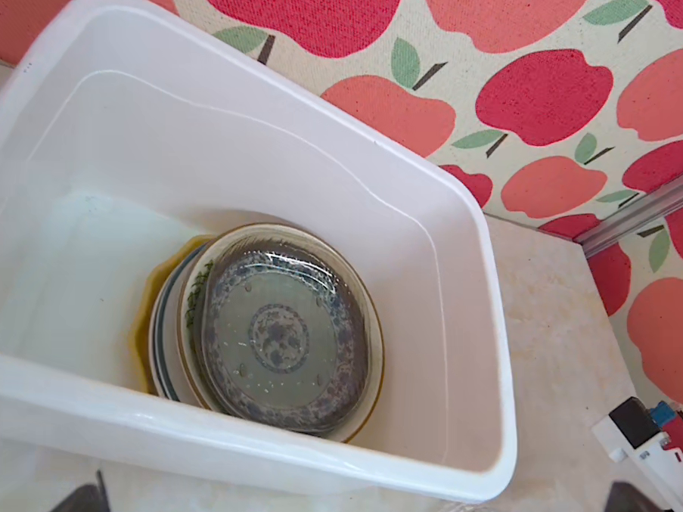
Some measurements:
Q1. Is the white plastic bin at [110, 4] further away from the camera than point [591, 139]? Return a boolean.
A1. false

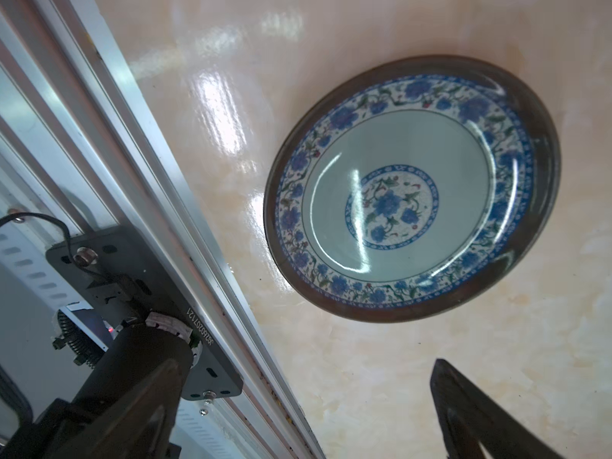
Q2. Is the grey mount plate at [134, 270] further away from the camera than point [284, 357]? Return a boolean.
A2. false

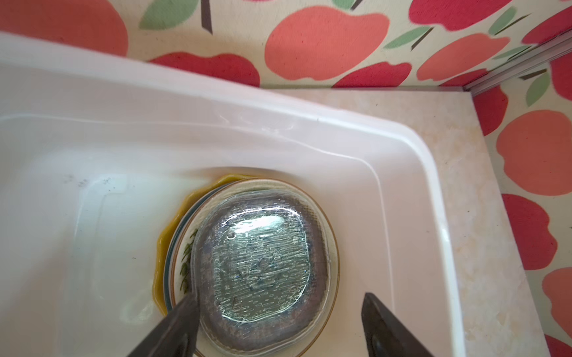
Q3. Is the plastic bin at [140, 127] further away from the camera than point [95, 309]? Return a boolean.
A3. false

